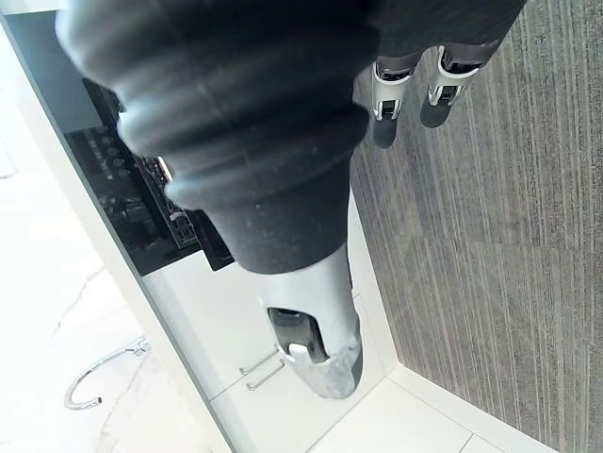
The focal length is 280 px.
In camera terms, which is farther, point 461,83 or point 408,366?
point 408,366

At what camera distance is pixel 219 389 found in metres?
0.850

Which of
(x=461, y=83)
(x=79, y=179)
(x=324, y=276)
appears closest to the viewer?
(x=324, y=276)

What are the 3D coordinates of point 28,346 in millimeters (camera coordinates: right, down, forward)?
(-654, 266, 691)

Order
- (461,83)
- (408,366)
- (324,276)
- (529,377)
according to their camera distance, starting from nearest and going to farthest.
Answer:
(324,276), (461,83), (529,377), (408,366)

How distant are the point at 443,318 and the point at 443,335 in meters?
0.084

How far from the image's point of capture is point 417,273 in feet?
3.411

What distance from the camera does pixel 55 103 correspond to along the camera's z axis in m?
0.595

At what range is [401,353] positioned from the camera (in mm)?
1322

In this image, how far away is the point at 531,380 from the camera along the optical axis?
2.801 feet

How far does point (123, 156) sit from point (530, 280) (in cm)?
106.9

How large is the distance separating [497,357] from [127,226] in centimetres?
116.3

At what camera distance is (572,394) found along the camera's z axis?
766mm

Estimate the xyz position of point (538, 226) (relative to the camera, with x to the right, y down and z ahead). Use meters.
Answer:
(0.581, -0.028, 0.677)

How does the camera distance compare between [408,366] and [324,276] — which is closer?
[324,276]

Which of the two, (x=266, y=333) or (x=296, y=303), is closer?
(x=296, y=303)

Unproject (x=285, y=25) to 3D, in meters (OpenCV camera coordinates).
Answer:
(-0.001, -0.032, 0.043)

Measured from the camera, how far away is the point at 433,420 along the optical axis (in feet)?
3.421

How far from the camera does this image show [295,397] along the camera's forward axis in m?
1.022

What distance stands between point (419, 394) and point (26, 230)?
138.8 centimetres

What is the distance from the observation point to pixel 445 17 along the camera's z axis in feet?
0.224

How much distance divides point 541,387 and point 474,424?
0.285 metres

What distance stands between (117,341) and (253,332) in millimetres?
374
